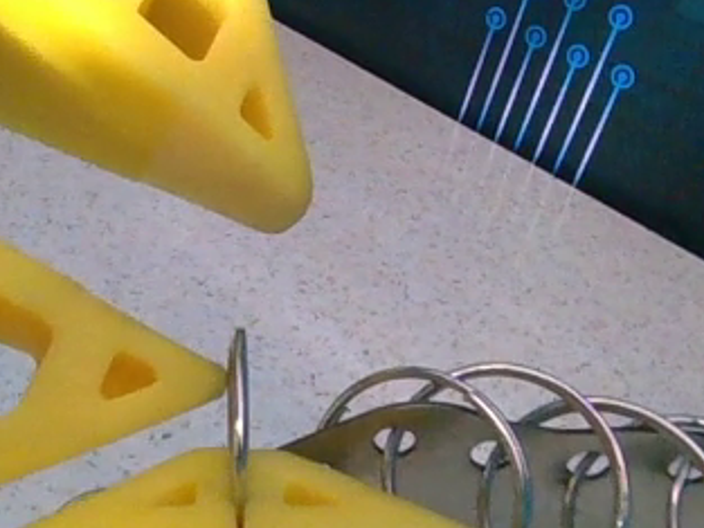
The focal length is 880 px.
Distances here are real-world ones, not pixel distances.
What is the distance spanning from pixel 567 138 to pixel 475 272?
0.629 feet

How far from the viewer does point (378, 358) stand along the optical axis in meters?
0.48

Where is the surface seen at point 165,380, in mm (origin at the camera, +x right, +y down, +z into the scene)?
(-20, 12, 95)

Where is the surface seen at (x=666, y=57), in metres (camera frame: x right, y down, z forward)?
(0.217, -0.145, 0.632)

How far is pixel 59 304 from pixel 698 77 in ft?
2.01

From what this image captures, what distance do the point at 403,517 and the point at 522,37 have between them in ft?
2.16

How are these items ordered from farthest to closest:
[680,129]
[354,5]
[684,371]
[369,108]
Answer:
[354,5] → [369,108] → [680,129] → [684,371]

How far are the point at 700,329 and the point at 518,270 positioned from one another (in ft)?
0.37

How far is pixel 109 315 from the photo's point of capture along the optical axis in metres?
0.09

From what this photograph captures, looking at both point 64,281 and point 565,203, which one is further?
point 565,203

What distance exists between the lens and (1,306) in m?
0.08

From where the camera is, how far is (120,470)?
0.38 m

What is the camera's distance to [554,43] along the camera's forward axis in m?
0.68

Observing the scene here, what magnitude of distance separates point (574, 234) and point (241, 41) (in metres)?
0.55

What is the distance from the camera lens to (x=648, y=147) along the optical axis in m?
0.66

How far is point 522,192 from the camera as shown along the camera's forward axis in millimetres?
662

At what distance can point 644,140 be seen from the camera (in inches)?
26.07

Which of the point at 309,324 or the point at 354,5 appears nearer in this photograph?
the point at 309,324

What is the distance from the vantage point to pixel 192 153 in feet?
0.35

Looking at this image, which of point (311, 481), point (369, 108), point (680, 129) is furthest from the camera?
point (369, 108)

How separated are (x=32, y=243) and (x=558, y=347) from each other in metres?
0.30

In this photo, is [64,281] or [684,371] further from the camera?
[684,371]

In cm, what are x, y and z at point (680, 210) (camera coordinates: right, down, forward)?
(23.1, -4.0, 66.3)
